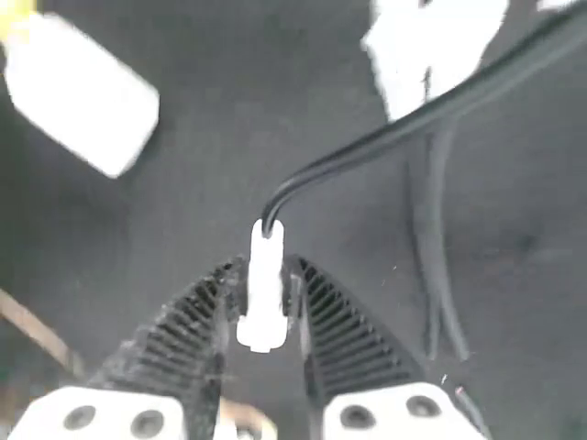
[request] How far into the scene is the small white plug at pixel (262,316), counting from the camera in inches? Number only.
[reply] 4.8
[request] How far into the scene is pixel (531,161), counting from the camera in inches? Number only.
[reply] 7.3
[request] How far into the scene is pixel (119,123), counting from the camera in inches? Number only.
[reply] 6.6
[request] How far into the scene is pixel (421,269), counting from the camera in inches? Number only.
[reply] 8.1
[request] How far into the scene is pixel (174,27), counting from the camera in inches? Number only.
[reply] 6.3
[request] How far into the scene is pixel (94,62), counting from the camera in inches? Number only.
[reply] 6.4
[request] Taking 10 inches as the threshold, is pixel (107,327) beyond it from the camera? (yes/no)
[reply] no
